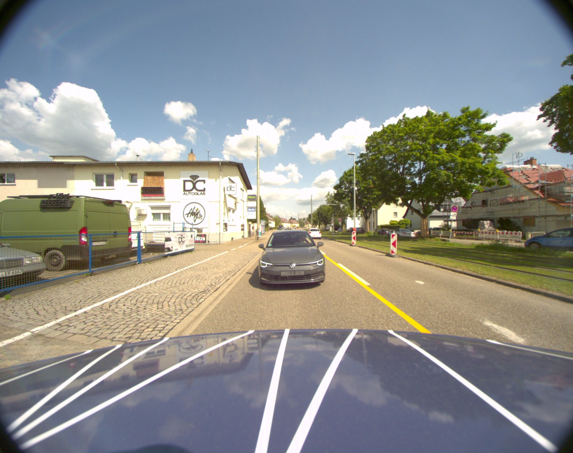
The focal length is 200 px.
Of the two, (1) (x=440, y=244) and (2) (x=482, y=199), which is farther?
(2) (x=482, y=199)

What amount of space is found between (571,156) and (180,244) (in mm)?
20826

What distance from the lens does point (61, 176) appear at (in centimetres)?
1805

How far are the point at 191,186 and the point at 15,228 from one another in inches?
464

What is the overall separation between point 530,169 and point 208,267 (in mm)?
42582

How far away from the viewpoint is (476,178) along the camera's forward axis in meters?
21.7

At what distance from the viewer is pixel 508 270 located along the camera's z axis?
762 centimetres

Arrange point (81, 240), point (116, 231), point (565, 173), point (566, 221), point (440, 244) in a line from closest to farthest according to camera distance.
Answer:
1. point (81, 240)
2. point (116, 231)
3. point (440, 244)
4. point (566, 221)
5. point (565, 173)

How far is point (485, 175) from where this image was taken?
57.8ft

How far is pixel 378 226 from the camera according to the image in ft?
172

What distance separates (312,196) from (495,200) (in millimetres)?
33698

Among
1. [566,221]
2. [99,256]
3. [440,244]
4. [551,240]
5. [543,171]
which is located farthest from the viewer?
[543,171]

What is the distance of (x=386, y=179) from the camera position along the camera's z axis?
79.9ft

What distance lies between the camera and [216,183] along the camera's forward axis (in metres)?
17.9

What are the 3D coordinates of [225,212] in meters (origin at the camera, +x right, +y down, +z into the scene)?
(-5.68, -1.51, 18.33)

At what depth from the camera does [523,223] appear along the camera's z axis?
82.3ft

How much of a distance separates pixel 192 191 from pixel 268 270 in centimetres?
1585

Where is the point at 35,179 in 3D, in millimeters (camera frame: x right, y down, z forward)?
(-22481, -4390, 17928)

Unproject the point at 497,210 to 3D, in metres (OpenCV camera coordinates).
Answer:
(28.33, -2.53, 27.10)

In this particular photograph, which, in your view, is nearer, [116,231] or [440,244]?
[116,231]

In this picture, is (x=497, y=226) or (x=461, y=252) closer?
(x=461, y=252)

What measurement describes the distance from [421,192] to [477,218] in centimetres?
1843

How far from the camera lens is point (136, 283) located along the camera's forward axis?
19.2 ft
